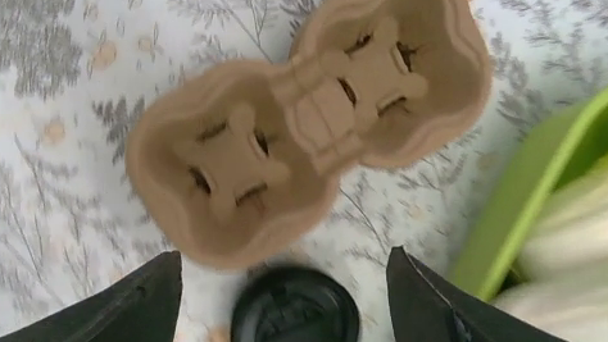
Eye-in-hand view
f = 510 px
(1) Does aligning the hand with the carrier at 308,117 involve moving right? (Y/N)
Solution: Y
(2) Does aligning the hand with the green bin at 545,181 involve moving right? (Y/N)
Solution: Y
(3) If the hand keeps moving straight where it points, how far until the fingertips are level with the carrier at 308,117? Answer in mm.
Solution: about 132 millimeters
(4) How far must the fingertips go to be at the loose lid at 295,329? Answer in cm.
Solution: about 21.5 centimeters
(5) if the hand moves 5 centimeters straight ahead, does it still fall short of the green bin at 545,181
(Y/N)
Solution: Y
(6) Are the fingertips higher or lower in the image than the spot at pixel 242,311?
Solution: higher
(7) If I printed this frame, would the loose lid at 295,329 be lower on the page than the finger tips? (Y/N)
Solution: Y
